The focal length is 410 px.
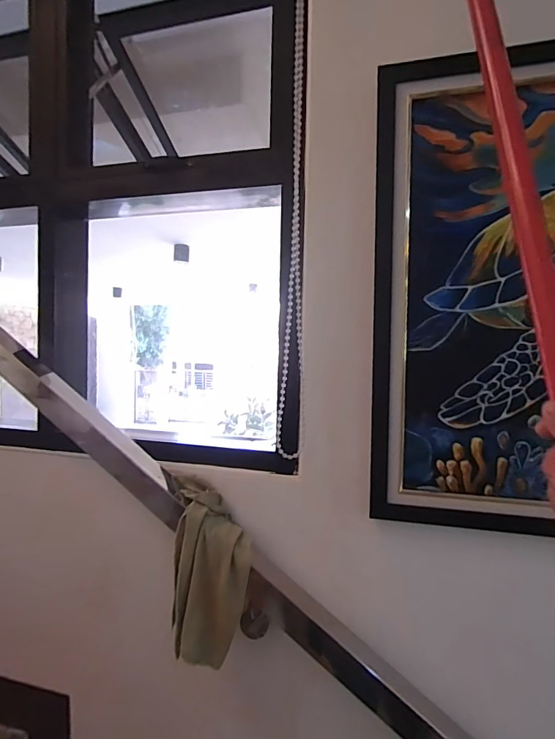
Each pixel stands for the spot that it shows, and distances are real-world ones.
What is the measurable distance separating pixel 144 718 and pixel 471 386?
1.130 meters

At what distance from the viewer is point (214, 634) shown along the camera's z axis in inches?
26.44

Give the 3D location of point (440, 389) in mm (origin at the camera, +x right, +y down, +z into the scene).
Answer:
(256, 32, 645)

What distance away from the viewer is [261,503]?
2.476ft

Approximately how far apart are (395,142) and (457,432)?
1.479 feet

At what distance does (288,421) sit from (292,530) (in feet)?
0.713

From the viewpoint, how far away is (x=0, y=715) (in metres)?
0.991

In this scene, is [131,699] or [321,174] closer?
[321,174]

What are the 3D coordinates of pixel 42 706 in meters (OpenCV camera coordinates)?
(-0.586, 0.842, 1.023)

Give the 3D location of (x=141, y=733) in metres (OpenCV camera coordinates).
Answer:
(-0.335, 0.899, 1.012)

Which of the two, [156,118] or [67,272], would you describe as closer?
[67,272]

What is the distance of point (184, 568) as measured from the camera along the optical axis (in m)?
0.681

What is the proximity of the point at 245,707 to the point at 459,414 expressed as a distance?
0.953 metres

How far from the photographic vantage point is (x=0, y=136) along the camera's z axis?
121.7 centimetres

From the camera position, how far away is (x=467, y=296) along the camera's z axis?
2.045 ft

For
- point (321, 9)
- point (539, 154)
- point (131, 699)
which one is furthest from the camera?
point (131, 699)

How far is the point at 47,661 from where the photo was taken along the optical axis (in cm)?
108.2

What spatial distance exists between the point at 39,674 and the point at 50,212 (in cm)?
115.0

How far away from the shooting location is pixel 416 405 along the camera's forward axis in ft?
2.150

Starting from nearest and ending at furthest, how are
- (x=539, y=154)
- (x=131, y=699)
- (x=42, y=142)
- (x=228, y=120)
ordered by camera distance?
(x=539, y=154) → (x=42, y=142) → (x=131, y=699) → (x=228, y=120)

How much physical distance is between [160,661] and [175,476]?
0.690 metres

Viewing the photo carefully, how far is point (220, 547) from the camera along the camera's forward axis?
2.207ft

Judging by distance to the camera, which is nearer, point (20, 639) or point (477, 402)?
point (477, 402)
